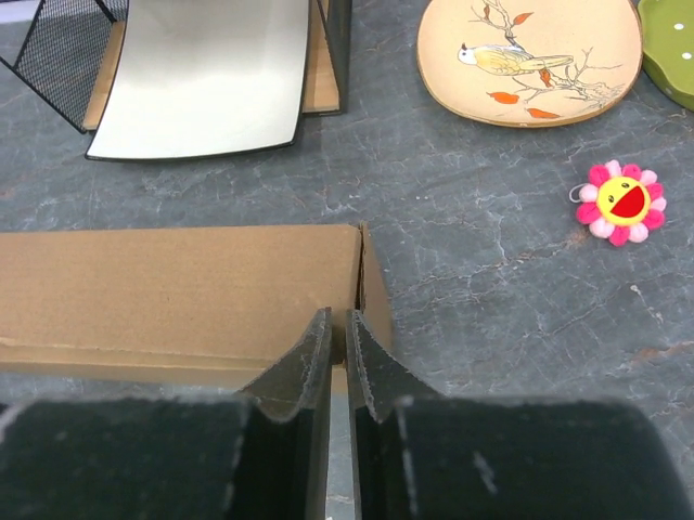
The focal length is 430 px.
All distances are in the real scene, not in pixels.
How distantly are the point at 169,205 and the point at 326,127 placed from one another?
17.4cm

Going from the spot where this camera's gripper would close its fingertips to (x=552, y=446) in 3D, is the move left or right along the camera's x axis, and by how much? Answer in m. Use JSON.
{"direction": "right", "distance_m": 0.017}

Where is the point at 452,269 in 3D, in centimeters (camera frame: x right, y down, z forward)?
(8.9, 0.7, 35.1)

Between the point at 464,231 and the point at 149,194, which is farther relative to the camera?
the point at 149,194

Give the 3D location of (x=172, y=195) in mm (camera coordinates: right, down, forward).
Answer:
(-173, -66, 423)

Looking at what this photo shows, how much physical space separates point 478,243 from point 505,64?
18.4 cm

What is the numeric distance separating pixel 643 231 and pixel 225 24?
45.0cm

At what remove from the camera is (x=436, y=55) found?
405 millimetres

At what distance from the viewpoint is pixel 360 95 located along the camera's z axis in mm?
427

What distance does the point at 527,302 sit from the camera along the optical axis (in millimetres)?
332

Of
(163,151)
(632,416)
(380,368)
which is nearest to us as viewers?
(632,416)

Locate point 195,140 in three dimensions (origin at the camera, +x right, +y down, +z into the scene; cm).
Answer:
(-14.3, -11.6, 40.3)

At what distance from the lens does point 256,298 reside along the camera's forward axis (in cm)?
16.3

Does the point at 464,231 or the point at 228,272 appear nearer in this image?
the point at 228,272

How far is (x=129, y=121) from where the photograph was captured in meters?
0.424

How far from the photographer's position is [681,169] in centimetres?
34.8

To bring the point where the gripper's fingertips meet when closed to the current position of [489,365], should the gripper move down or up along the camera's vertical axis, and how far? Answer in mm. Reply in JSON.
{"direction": "down", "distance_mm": 59}

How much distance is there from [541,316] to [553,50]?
0.257m

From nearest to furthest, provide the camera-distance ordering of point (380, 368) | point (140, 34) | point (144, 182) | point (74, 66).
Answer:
point (380, 368)
point (144, 182)
point (140, 34)
point (74, 66)

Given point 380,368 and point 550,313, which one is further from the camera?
point 550,313

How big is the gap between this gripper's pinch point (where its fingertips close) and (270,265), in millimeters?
40

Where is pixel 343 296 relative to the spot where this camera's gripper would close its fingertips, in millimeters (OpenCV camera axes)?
(1, -8, 10)

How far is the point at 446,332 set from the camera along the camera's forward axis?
334 millimetres

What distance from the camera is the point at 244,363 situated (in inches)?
5.99

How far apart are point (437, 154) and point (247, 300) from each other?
0.926 feet

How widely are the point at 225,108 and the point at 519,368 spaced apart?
353 mm

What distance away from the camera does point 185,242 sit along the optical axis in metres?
0.184
